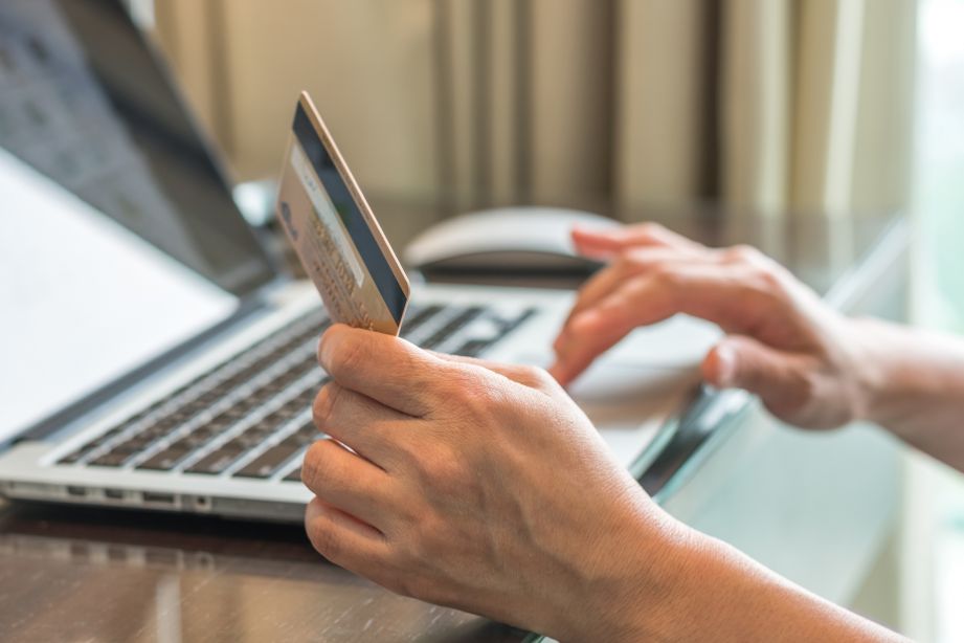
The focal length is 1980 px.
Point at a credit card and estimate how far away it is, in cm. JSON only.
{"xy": [338, 230], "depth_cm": 59.1}
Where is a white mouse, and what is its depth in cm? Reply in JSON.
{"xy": [505, 240], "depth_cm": 92.3}
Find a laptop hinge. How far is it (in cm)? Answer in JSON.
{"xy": [144, 370], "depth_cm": 76.0}
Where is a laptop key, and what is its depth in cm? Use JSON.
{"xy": [269, 460], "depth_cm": 65.5}
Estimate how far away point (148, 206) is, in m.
0.83
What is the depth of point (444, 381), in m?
0.58
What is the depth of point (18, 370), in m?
0.72
